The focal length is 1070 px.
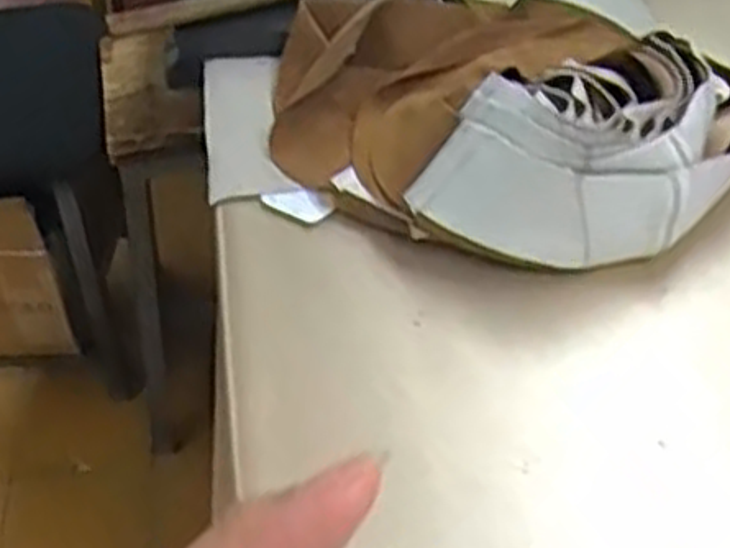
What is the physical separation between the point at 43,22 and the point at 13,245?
1.322ft

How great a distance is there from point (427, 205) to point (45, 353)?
93.7 centimetres

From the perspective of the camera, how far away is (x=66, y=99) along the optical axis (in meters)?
1.681

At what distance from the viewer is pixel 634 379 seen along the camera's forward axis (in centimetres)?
63.7

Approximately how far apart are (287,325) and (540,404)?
6.45 inches

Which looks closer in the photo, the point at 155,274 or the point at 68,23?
the point at 155,274

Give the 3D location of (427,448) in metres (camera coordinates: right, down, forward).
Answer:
(0.034, 0.097, 0.613)

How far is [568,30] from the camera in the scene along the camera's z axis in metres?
0.842

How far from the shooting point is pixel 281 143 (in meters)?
0.799

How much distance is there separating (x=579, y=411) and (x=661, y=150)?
167mm

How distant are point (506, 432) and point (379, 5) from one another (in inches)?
14.81

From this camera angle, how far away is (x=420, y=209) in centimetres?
70.2

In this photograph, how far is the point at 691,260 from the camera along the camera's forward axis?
2.343ft

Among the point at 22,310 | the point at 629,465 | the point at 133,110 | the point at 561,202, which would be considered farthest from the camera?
the point at 22,310

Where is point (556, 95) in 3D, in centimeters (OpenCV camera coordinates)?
(12.7, -11.8, 71.8)

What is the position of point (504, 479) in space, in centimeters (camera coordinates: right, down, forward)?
(7.4, 11.0, 59.5)

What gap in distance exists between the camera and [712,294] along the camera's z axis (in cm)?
69.3

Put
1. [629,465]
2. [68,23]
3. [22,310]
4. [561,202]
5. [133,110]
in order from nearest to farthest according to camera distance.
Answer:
1. [629,465]
2. [561,202]
3. [133,110]
4. [22,310]
5. [68,23]

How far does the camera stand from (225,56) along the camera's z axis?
900 millimetres

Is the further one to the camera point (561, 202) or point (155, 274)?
point (155, 274)

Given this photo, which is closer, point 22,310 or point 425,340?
point 425,340

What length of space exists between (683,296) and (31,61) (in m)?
1.177

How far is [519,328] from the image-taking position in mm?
673
